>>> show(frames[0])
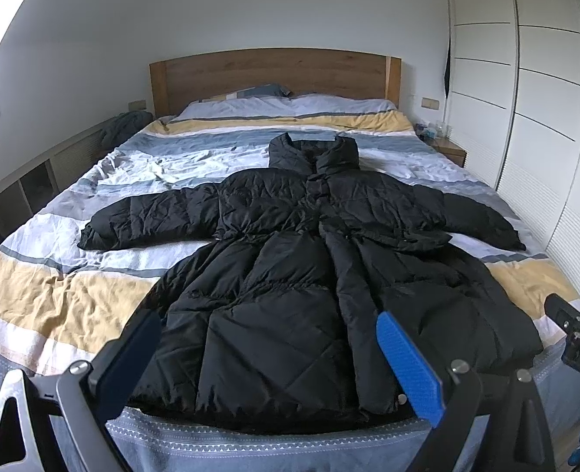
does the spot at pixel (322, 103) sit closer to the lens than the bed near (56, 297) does no
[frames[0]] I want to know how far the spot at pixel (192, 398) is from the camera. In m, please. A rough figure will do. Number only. 0.21
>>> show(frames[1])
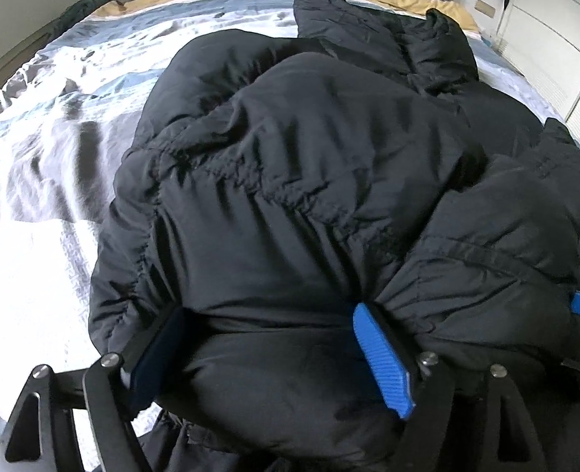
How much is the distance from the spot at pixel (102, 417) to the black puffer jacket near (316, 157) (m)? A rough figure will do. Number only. 0.11
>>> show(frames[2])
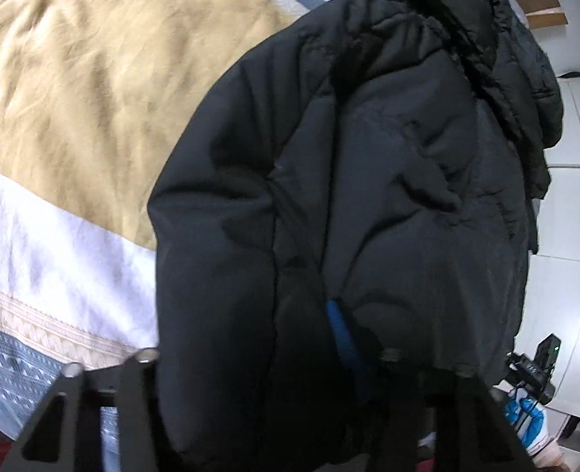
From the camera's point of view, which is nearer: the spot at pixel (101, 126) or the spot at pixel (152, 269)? spot at pixel (101, 126)
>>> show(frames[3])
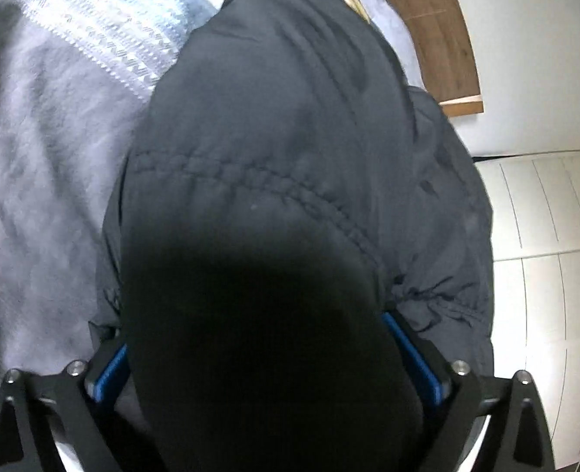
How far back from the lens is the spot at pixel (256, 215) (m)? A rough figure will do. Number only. 0.08
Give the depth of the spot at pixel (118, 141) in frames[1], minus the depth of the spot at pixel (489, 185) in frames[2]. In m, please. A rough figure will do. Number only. 0.05
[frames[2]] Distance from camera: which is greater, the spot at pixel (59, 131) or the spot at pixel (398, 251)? spot at pixel (398, 251)
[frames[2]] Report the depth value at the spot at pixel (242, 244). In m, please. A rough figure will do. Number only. 0.10
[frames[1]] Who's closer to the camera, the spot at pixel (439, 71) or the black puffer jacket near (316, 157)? black puffer jacket near (316, 157)
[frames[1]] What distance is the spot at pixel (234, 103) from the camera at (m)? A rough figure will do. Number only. 0.10
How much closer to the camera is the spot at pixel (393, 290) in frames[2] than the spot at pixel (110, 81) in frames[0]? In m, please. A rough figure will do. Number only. 1.41
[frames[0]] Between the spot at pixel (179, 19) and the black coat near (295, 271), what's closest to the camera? black coat near (295, 271)
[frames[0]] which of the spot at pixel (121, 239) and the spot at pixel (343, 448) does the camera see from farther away spot at pixel (121, 239)
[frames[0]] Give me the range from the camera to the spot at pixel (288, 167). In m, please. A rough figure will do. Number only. 0.77
